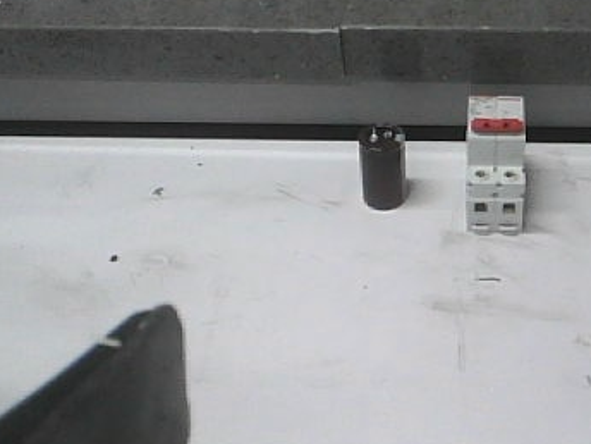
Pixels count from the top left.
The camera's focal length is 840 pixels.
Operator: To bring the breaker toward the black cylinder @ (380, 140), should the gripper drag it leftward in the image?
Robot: yes
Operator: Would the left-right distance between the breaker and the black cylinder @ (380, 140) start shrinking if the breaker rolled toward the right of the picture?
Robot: no
